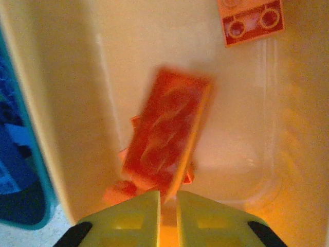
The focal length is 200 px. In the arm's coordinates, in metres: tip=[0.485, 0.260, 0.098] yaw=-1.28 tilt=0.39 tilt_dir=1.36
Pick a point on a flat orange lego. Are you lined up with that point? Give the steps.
Flat orange lego: pixel (169, 131)
Spot straight below the gripper: (199, 144)
Gap right in the image ≈ -0.012 m
Gap up in the image ≈ 0.021 m
Image right, in the arm's axes = (cos(yaw), sin(yaw)) = (cos(-1.28), sin(-1.28)) = (0.287, -0.958)
Image up, in the arm's axes = (-sin(yaw), cos(yaw)) = (0.958, 0.287)
Move = gap right * image right + gap up * image up = -0.012 * (0.287, -0.958) + 0.021 * (0.958, 0.287) = (0.017, 0.018) m
New position = tip + move = (0.485, 0.260) + (0.017, 0.018) = (0.502, 0.278) m
Distance to move = sqrt(0.017^2 + 0.018^2) = 0.025 m
Lined up (within 0.02 m)? 0.025 >= 0.02, so no
